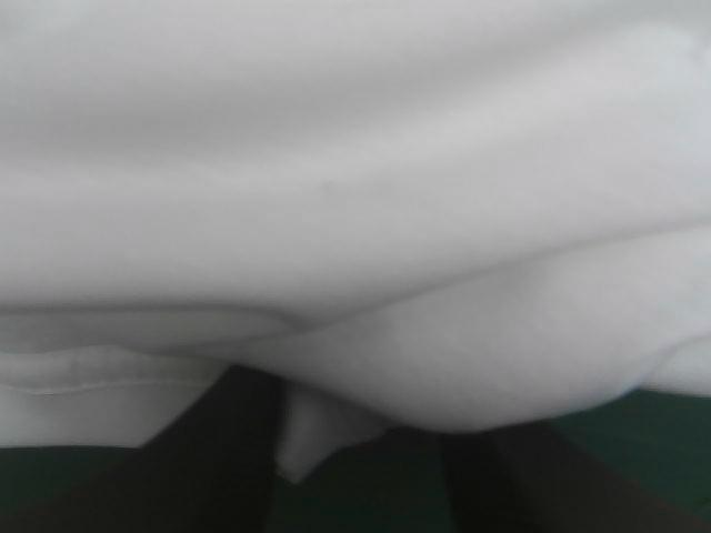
Q: Which has the larger distance to the camera, the spot at (460,384) or the spot at (350,518)?
A: the spot at (350,518)
Q: Which has the larger distance to the camera, the spot at (631,410) or the spot at (534,391)?
A: the spot at (631,410)
Q: Which has the larger distance to the camera, the spot at (307,446) or the spot at (393,325)?
A: the spot at (307,446)
Q: More than 30 cm between the camera and the spot at (406,473)? True or false?
A: false
Q: The spot at (460,384) is how far from the spot at (631,410)? Give it in cm.
A: about 5.7 cm
